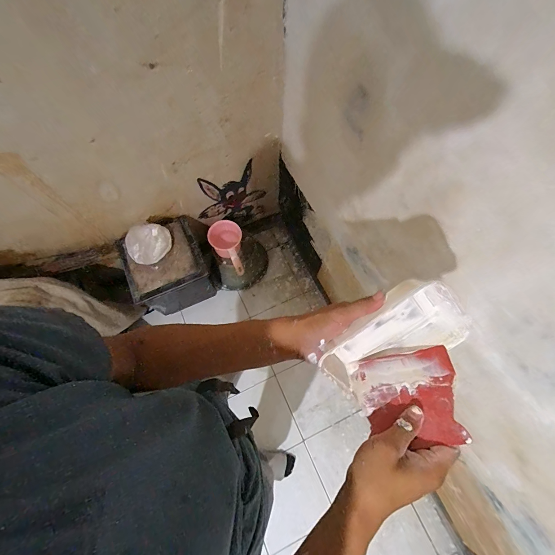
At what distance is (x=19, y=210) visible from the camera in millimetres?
812

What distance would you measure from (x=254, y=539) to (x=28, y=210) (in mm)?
973

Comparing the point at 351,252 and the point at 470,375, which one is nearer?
the point at 470,375

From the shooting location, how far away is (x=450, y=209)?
50.6 cm

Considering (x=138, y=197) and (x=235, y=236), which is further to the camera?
(x=235, y=236)

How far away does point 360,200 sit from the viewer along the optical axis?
0.767m

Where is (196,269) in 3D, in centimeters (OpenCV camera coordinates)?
(-30.3, -3.0, 108.7)

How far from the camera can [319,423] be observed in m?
1.251

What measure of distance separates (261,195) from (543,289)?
107.0 centimetres

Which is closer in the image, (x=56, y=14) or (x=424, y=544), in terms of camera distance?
(x=56, y=14)

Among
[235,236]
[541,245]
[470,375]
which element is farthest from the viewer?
[235,236]

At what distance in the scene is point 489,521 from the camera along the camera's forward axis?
0.816 m

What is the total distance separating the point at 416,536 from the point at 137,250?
4.874 feet

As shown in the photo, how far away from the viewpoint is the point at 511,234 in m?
0.415

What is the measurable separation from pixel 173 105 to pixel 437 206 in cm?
69.0

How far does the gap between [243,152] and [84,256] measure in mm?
685

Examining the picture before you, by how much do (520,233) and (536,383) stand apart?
26.7cm

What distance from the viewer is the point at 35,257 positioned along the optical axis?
94.7cm

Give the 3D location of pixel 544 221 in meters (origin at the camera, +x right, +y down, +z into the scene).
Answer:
(0.337, -0.071, 0.364)

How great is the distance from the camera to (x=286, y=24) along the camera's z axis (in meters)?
0.730

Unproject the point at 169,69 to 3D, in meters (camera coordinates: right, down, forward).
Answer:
(-0.256, -0.493, 0.685)

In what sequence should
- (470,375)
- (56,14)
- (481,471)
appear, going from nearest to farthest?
1. (56,14)
2. (470,375)
3. (481,471)

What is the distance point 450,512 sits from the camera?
1.010 metres
